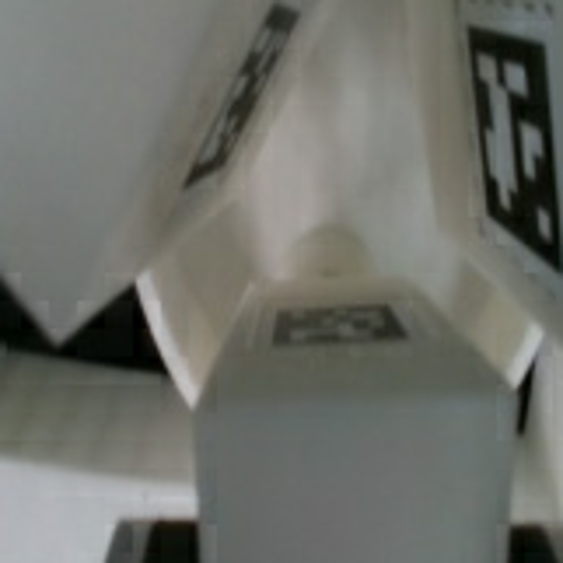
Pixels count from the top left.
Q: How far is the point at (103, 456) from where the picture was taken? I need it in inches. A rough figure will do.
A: Looks like 6in.
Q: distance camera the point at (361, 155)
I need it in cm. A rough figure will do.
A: 14cm.
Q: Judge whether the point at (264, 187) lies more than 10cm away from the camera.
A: Yes
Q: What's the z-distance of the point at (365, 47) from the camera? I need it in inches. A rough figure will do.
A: It's 5in away.
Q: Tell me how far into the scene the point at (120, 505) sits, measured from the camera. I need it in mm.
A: Depth: 138mm.
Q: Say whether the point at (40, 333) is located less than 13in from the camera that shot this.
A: Yes
